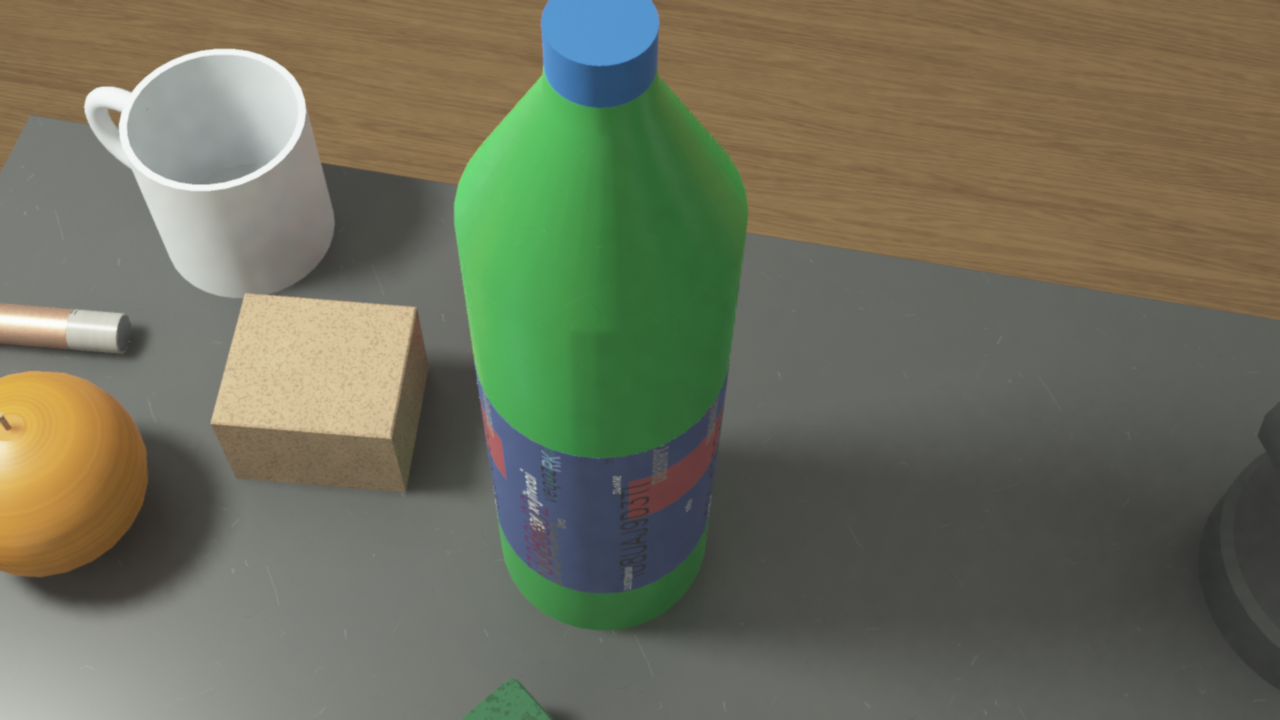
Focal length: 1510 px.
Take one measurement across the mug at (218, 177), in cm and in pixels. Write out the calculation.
Real size ~ 7.7 cm
Opposite edges: (147, 204), (314, 142)
Size in the image = sqrt((314 - 147)**2 + (204 - 142)**2) = 178 px
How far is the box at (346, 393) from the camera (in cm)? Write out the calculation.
Real size ~ 8.5 cm
Opposite edges: (221, 383), (421, 400)
Size in the image = sqrt((421 - 221)**2 + (400 - 383)**2) = 201 px
Depth = focal length * real size / size in the image = 1510 * 8.5 / 201 = 63.9 cm
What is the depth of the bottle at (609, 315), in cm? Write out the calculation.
Real size ~ 8.2 cm
Opposite edges: (468, 315), (735, 315)
Size in the image = 735 - 468 = 267 px
Depth = focal length * real size / size in the image = 1510 * 8.2 / 267 = 46.4 cm
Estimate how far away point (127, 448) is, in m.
0.61
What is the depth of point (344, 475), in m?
0.65
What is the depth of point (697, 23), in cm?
202.7
